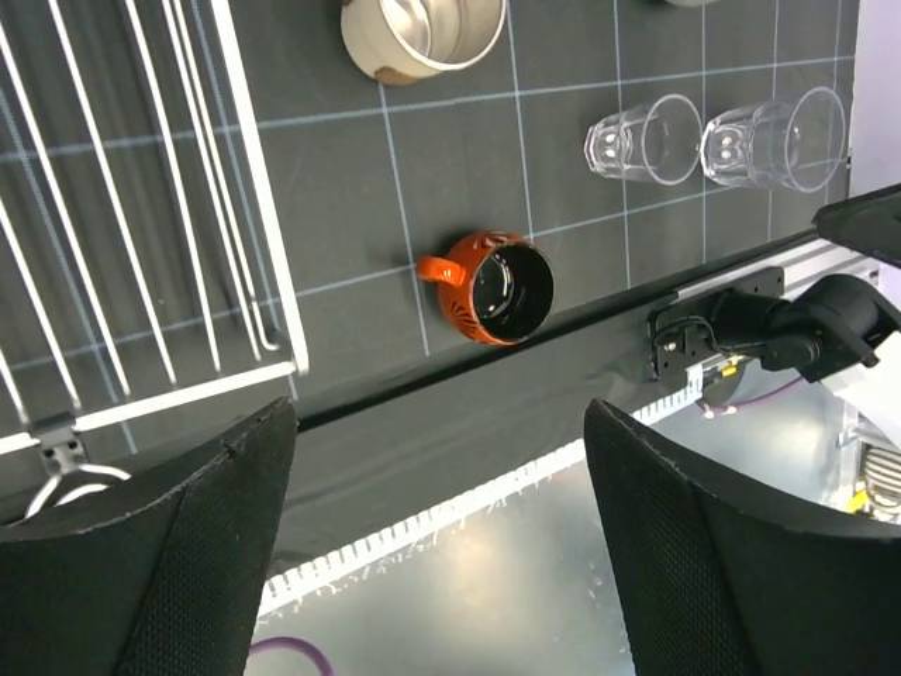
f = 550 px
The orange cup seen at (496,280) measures 80 millimeters across.
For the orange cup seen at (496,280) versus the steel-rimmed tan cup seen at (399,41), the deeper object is the orange cup.
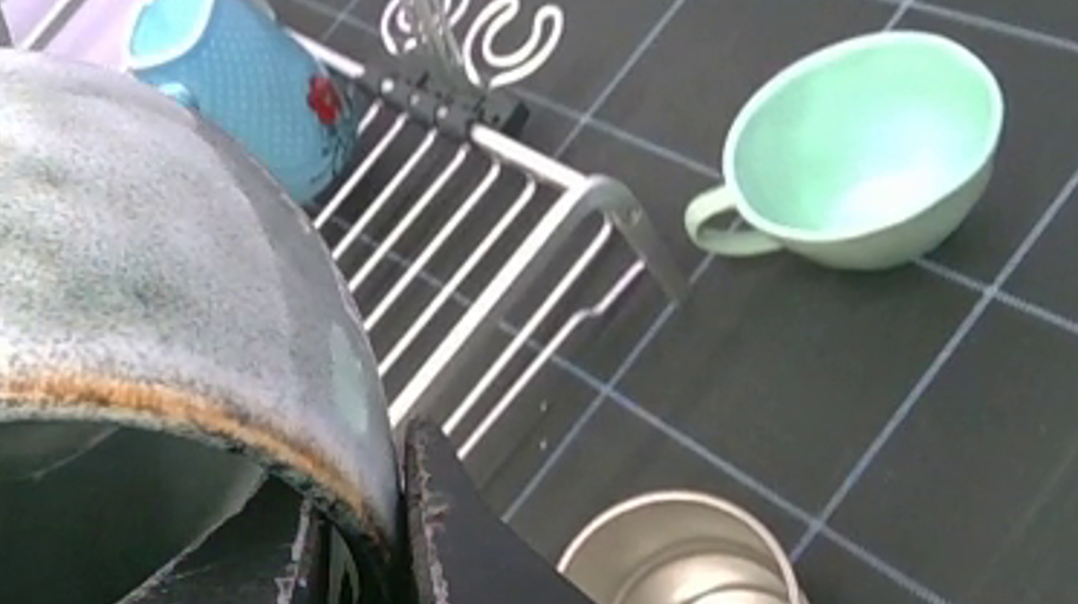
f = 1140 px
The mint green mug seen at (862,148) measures 92 millimeters across.
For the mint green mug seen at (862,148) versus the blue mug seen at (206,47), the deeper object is the blue mug.
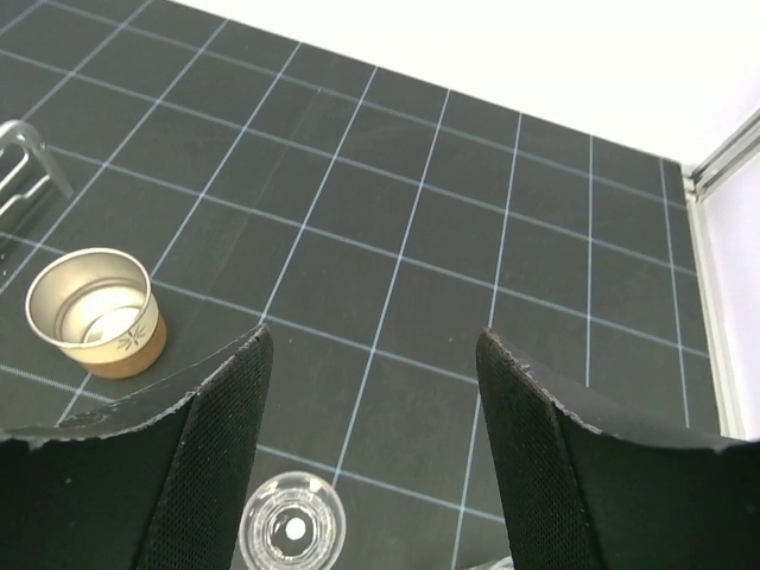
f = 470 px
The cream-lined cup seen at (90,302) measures 101 millimeters across.
